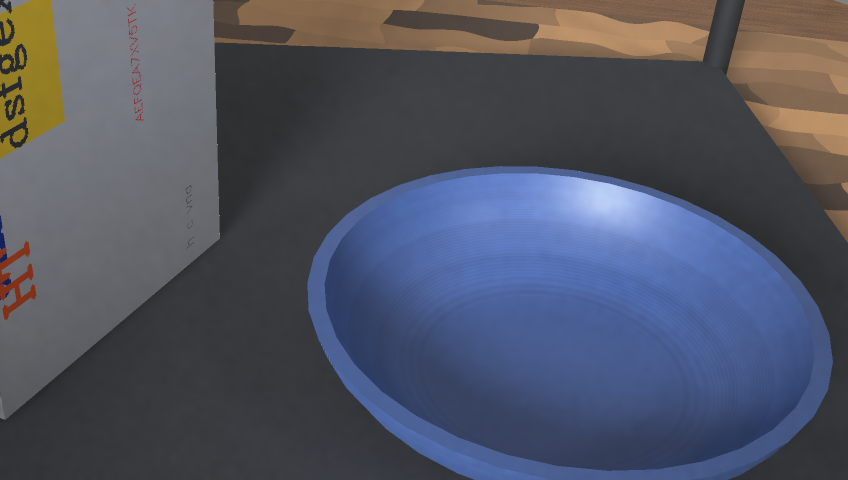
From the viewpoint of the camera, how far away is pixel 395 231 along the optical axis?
21.8 cm

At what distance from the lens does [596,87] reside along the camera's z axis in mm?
321

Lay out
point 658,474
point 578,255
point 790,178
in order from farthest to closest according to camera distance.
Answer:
1. point 790,178
2. point 578,255
3. point 658,474

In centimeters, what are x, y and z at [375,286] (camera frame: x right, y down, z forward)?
(-0.9, 0.9, 21.0)

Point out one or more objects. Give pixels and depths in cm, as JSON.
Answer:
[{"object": "bowl", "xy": [567, 328], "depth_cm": 21.6}]

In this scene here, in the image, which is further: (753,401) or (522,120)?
(522,120)

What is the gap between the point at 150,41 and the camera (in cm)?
19.4

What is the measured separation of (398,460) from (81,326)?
64 millimetres

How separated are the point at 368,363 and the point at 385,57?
15.4cm

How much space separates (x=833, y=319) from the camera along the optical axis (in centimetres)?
23.3

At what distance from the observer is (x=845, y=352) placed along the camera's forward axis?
224 mm

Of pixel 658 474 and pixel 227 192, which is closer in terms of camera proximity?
pixel 658 474

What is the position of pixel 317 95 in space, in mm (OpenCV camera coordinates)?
(-29, -40, 302)

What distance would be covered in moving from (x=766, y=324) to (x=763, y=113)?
148mm

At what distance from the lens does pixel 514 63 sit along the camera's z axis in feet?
1.086

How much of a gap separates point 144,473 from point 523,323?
78 millimetres

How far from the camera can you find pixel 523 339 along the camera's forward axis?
0.696ft

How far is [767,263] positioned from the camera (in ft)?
0.686
